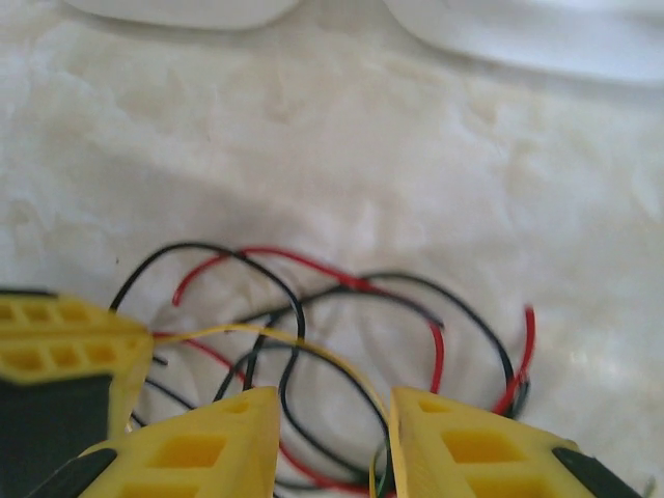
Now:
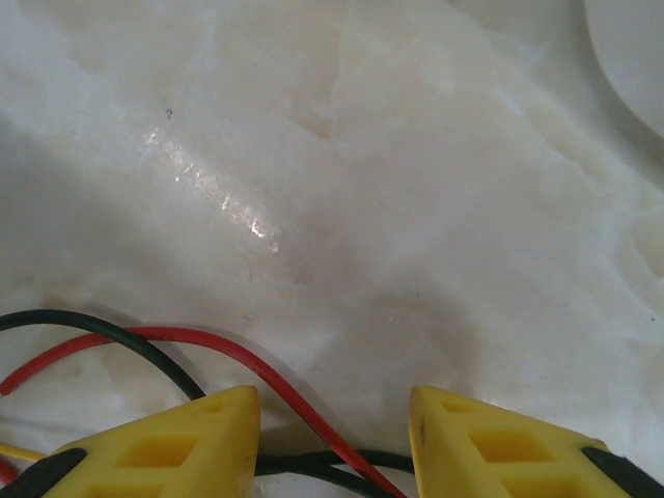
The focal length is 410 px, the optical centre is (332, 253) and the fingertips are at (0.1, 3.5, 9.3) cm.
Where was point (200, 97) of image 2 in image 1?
[222, 126]
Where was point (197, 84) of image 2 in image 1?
[218, 121]
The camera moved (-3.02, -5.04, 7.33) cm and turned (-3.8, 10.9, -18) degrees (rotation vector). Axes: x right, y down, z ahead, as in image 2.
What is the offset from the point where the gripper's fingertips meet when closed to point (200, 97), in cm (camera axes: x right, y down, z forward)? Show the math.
In image 1: (222, 126)
Lens distortion: small
Without the rotation = (222, 126) rotated by (3.8, -10.9, 18) degrees = (185, 43)
Parallax in y = 43 − 97 = -54 px
Pixels from centre = 43 − 253 = -210 px
Depth = (focal length × move down − pixels from centre × move ahead) / parallax = (410 × (-5.04) − (-210) × 7.33) / (-54) = (-2066.4 − (-1539.3)) / (-54) = -527.1 / (-54) = 9.8 cm
Right of the camera = (x − centre x) × depth / focal length = (200 − 332) × 9.8 / 410 = -3.2 cm
Down from the camera = (y − centre y) × depth / focal length = (97 − 253) × 9.8 / 410 = -3.7 cm
Offset = (right, down, depth) − fingertips = (-3.2, -3.7, 9.8) − (0.1, 3.5, 9.3) = (-3.3, -7.2, 0.5) cm
Would the fingertips close on that exact spot? no
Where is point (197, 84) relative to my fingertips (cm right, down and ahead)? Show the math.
In image 1: (218, 121)
Lens distortion: small
Without the rotation = (218, 121) rotated by (3.8, -10.9, 18) degrees = (182, 36)
Parallax in y = 36 − 84 = -48 px
Pixels from centre = 36 − 253 = -217 px
Depth = (focal length × move down − pixels from centre × move ahead) / parallax = (410 × (-5.04) − (-217) × 7.33) / (-48) = (-2066.4 − (-1590.61)) / (-48) = -475.79 / (-48) = 9.9 cm
Right of the camera = (x − centre x) × depth / focal length = (197 − 332) × 9.9 / 410 = -3.3 cm
Down from the camera = (y − centre y) × depth / focal length = (84 − 253) × 9.9 / 410 = -4.1 cm
Offset = (right, down, depth) − fingertips = (-3.3, -4.1, 9.9) − (0.1, 3.5, 9.3) = (-3.4, -7.6, 0.6) cm
Would the fingertips close on that exact spot? no
